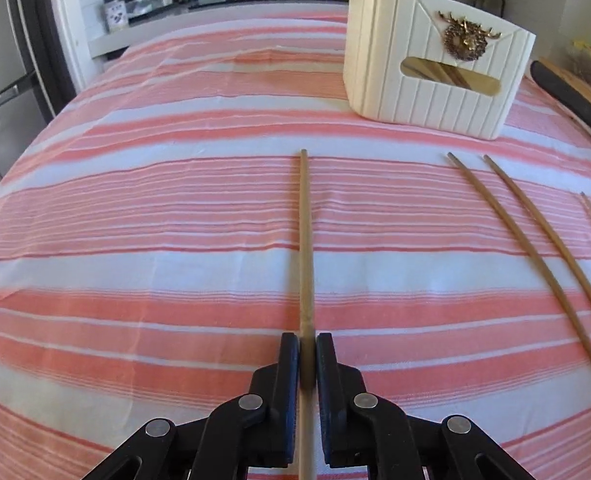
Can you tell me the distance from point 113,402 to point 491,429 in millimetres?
172

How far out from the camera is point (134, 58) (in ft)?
1.500

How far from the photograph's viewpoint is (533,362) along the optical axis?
0.363 ft

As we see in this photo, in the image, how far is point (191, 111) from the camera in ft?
0.846

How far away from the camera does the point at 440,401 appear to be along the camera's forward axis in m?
0.105

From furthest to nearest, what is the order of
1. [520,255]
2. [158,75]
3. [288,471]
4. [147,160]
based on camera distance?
[158,75], [147,160], [520,255], [288,471]

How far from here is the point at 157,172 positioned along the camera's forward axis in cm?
20.2

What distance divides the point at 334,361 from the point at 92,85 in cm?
57.5

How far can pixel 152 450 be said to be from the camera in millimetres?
52

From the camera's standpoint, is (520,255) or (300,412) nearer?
(300,412)

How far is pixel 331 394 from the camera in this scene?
77 millimetres

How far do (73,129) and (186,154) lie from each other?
205 mm

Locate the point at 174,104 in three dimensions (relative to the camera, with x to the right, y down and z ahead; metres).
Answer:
(-0.124, -0.141, 0.271)

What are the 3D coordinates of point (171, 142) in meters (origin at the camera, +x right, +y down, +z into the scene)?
(-0.102, -0.082, 0.226)

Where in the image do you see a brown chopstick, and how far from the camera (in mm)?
(305, 235), 162 mm

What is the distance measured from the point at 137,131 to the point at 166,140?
46 millimetres

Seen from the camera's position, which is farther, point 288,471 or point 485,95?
point 485,95

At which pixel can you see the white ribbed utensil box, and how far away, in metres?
(432, 65), 0.198 metres

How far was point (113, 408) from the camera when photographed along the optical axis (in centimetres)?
10.1
